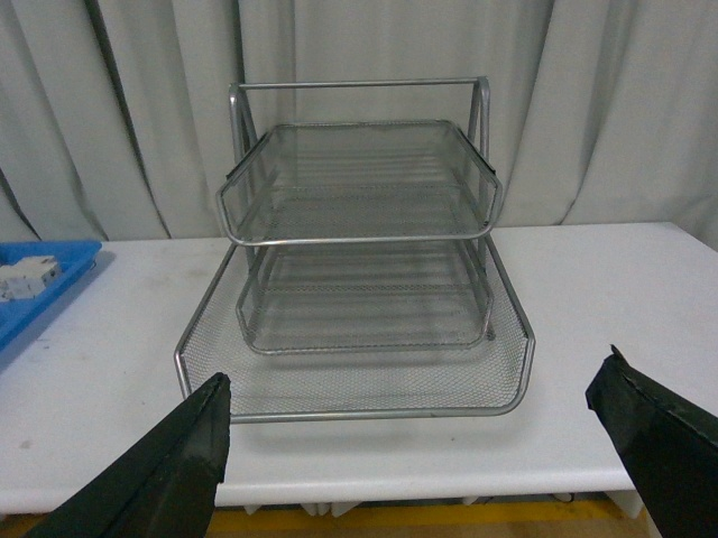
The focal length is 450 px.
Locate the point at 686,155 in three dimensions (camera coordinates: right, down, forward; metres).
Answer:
(0.493, -0.181, 0.668)

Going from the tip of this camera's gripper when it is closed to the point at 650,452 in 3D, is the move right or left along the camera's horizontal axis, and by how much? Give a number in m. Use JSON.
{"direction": "right", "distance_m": 0.047}

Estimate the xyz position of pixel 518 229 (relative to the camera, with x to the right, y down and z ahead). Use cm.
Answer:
(27.0, -7.7, 75.7)

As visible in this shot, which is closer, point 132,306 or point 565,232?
point 132,306

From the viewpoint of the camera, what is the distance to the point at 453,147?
643 millimetres

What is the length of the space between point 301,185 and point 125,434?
0.438 m

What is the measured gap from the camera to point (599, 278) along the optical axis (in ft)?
2.037

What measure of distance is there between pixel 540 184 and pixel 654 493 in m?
0.699

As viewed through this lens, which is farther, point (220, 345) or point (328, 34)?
point (328, 34)

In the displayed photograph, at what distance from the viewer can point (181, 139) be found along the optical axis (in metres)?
0.674

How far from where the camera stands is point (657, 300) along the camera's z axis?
574 millimetres

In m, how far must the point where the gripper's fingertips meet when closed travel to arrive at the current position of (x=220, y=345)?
0.302

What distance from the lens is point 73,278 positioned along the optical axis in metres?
0.638

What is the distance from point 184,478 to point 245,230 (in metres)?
0.362

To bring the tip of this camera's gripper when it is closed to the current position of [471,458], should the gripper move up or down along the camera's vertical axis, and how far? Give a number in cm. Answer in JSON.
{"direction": "down", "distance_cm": 13.7}

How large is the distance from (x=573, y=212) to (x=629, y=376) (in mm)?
713

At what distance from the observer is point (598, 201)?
2.342 ft

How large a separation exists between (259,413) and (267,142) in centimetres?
37.9

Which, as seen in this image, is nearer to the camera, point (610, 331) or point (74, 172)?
point (610, 331)

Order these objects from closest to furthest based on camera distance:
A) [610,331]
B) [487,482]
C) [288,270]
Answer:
1. [487,482]
2. [610,331]
3. [288,270]

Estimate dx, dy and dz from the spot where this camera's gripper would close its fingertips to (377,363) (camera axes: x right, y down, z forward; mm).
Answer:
(12, 75, 390)

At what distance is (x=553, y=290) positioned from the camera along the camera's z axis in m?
0.601

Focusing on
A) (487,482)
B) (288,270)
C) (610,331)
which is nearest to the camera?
(487,482)

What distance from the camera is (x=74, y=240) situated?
2.475ft

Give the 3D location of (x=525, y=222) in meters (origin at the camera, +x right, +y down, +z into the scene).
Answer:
(0.281, -0.088, 0.755)

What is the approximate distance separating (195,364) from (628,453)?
302 millimetres

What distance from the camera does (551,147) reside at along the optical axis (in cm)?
68.2
